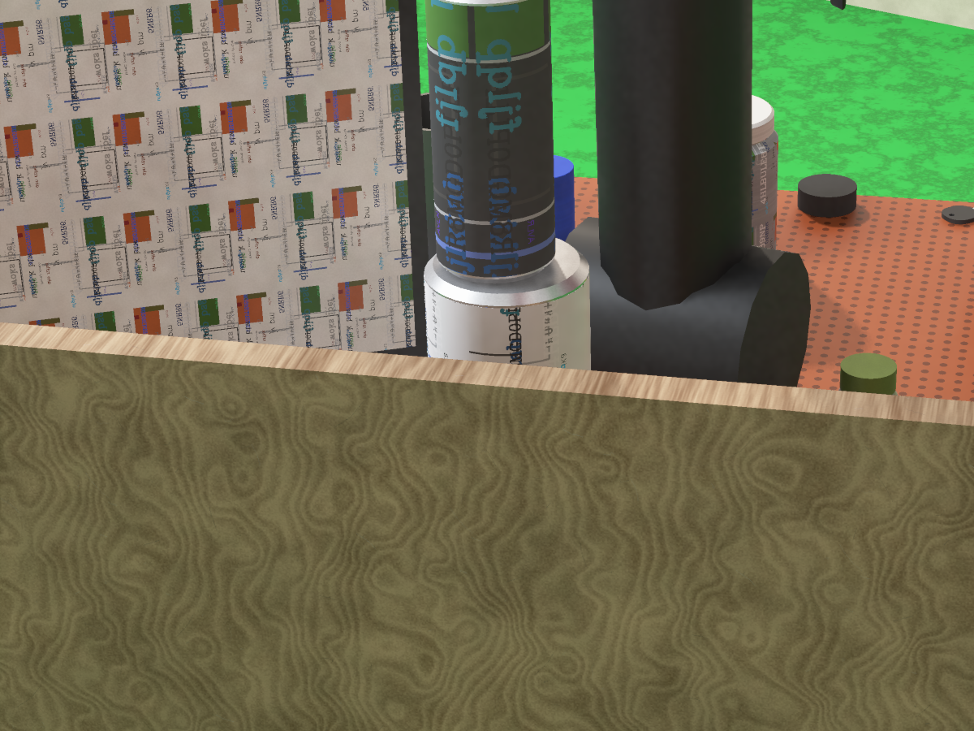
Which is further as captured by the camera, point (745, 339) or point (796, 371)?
point (796, 371)

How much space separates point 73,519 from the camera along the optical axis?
109.5cm

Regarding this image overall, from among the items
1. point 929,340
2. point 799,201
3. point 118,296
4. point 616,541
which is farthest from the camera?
point 799,201

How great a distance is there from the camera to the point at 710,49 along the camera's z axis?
4.082ft

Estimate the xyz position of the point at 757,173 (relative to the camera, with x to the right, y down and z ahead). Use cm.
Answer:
(17.9, -12.7, 165.9)

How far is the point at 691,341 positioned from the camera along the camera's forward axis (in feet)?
4.274

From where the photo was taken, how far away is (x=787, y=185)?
148.86 inches

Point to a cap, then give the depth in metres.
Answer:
(827, 195), 1.767 metres

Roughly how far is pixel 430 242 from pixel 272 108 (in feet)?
1.598

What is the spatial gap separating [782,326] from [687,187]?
11.1 cm

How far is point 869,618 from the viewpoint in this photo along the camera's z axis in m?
1.023

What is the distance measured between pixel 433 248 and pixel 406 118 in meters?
0.466

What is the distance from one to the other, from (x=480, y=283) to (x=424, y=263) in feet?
0.615

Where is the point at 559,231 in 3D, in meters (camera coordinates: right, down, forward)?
(0.048, -0.088, 1.646)

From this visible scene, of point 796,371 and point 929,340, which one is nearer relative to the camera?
point 796,371

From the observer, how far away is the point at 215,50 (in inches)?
47.73

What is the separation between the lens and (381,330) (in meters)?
1.299

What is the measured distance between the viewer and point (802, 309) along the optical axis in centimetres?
136.8
